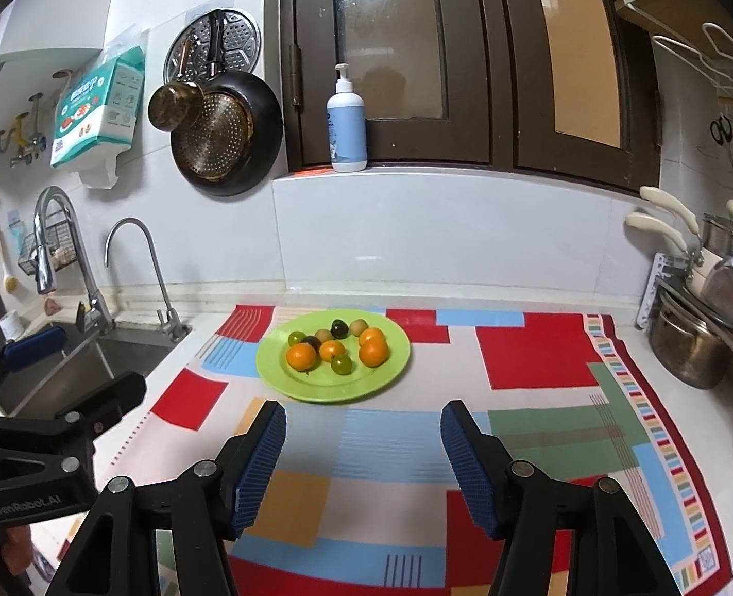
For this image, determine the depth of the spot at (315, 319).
Around 0.52 meters.
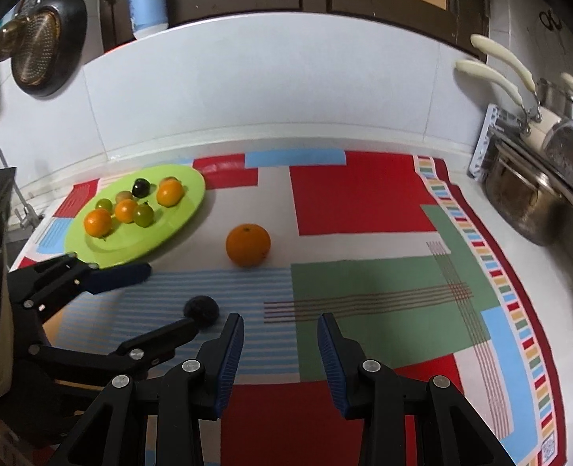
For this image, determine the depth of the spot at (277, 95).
Around 0.33 meters.
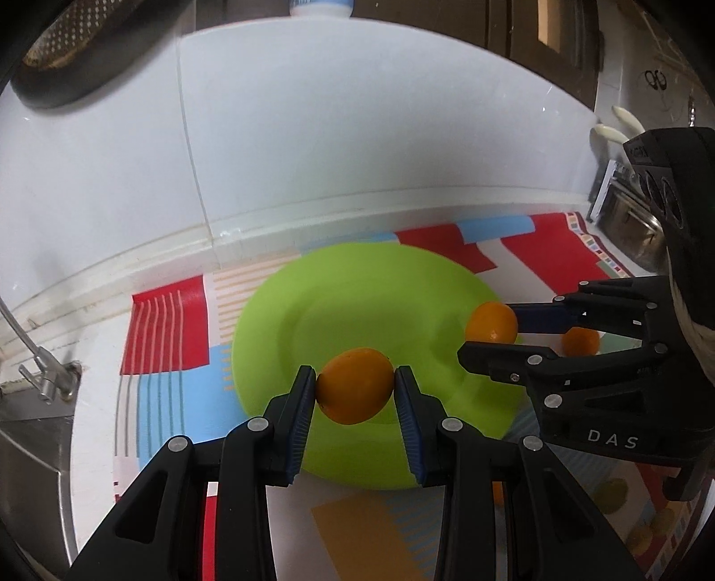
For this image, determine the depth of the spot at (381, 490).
Around 0.13 meters.
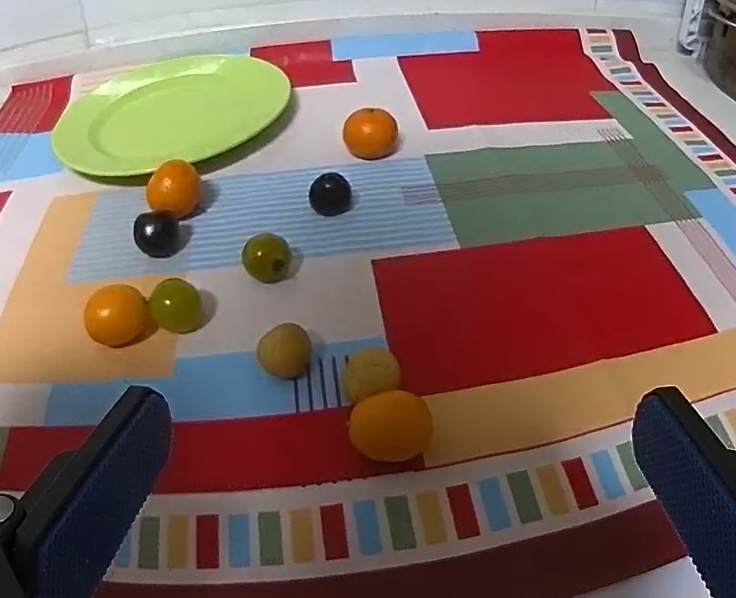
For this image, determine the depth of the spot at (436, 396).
Around 0.27 meters.
